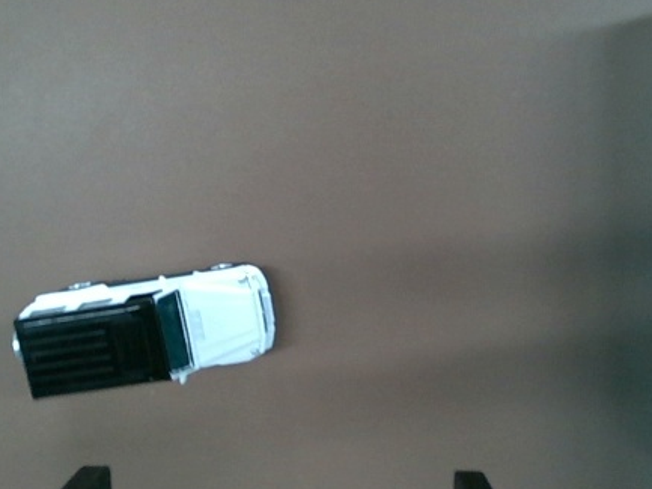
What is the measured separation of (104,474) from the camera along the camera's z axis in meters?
0.15

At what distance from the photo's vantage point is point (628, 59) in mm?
310

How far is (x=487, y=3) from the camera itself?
0.31 meters

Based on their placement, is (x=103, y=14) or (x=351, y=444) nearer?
(x=103, y=14)

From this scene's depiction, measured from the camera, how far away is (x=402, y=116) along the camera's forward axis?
314 millimetres

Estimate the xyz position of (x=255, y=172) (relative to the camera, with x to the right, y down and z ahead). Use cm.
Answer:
(-3.8, -3.9, 31.7)

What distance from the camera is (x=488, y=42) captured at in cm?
30.9

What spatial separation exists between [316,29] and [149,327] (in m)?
0.17

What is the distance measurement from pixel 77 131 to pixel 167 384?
0.487 feet

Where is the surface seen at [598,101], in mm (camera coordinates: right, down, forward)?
(145, -76, 313)

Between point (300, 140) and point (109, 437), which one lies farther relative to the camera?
point (109, 437)

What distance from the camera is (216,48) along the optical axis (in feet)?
1.01

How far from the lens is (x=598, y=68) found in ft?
1.02

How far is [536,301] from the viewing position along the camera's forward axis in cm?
32.7

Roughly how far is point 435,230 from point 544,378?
10.8 cm

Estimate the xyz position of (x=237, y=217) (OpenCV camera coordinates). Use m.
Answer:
(-0.049, -0.015, 0.321)

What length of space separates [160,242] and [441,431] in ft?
0.64

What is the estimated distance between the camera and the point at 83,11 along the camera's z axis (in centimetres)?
30.6

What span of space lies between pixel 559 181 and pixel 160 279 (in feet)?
0.72

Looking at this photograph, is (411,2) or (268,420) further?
(268,420)

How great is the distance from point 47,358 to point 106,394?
7.1 centimetres
